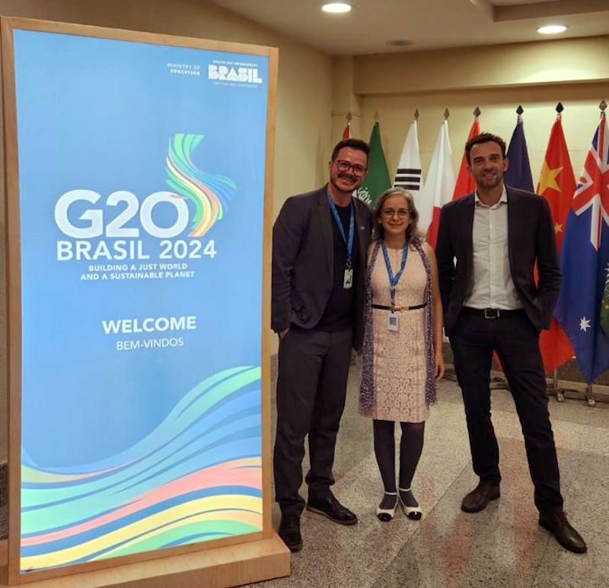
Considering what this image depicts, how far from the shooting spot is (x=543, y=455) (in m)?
2.80

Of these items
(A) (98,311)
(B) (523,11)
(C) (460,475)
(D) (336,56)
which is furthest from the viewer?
(D) (336,56)

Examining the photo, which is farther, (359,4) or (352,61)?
(352,61)

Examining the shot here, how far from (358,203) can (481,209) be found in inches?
19.7

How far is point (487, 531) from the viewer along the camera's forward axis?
2842mm

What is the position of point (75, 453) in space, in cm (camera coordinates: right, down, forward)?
(-71, 50, 221)

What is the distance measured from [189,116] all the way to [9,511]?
1.32 meters

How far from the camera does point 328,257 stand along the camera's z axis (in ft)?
8.77

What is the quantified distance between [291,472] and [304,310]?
0.63 m

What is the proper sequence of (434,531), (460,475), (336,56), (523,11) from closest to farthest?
1. (434,531)
2. (460,475)
3. (523,11)
4. (336,56)

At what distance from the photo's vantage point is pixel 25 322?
2.10 m

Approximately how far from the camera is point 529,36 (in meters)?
4.73

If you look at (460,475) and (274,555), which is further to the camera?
(460,475)

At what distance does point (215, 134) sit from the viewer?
2.26m

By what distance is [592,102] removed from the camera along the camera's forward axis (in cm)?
490

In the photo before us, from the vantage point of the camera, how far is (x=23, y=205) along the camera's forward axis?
2051mm

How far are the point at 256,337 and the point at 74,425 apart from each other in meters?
0.65

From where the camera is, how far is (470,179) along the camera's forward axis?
496cm

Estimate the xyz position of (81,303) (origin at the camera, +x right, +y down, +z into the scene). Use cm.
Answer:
(-68, 3, 216)

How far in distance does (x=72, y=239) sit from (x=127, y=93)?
0.46 metres

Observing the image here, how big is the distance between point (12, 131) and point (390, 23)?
3001 mm

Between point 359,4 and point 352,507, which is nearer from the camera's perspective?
point 352,507

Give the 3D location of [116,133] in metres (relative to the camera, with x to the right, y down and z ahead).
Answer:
(-0.56, -0.48, 2.13)
